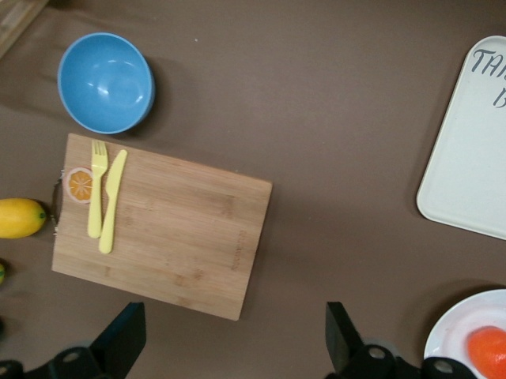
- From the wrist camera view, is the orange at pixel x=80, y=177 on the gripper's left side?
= yes
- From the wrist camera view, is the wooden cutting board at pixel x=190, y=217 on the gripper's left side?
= yes
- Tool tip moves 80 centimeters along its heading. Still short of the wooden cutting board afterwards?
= no
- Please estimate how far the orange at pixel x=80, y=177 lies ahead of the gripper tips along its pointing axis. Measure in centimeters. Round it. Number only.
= 33
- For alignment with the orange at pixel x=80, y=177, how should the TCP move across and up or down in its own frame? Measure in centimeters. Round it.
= left: 27 and up: 6
